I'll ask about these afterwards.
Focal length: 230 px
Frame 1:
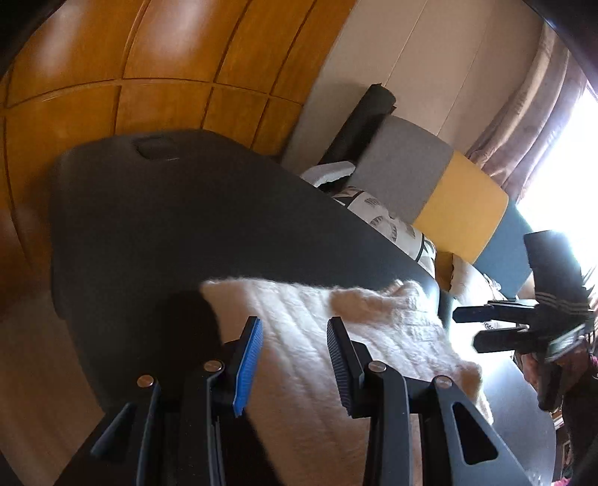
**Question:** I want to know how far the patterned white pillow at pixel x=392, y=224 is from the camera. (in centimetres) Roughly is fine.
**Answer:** around 83 cm

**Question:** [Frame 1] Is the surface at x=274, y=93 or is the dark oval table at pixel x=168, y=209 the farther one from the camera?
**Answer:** the surface at x=274, y=93

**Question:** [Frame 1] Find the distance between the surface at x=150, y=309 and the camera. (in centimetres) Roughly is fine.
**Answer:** around 20 cm

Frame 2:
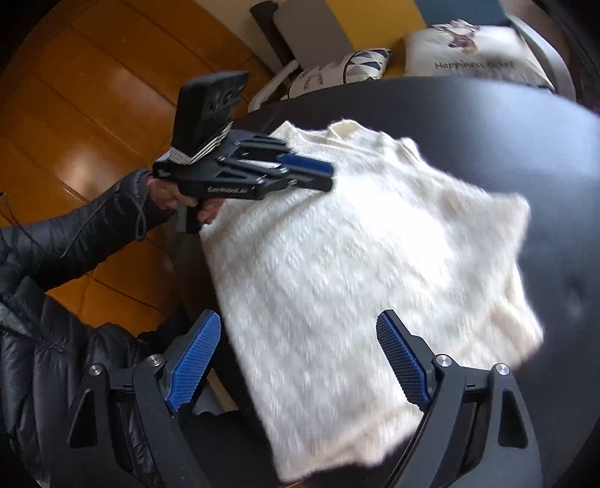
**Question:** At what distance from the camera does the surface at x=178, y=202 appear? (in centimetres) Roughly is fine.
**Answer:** around 21 cm

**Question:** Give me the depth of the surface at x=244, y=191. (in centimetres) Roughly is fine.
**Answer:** around 19 cm

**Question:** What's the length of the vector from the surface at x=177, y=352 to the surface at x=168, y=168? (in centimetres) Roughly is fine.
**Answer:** around 16 cm

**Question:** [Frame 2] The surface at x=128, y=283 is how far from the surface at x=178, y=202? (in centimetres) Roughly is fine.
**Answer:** around 104 cm

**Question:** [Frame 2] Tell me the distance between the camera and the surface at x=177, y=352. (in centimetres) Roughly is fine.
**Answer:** around 7 cm

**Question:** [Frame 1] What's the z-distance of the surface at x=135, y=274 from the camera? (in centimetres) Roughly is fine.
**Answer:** around 22 cm

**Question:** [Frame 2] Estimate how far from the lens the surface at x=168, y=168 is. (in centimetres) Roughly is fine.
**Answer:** around 17 cm

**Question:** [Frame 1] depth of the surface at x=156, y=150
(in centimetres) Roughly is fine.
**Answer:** around 47 cm

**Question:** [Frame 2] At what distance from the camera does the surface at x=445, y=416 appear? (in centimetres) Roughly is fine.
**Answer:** around 4 cm

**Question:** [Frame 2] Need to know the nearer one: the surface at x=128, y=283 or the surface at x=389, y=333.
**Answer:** the surface at x=389, y=333

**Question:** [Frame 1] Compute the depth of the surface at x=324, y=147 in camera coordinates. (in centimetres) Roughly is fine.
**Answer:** around 135 cm

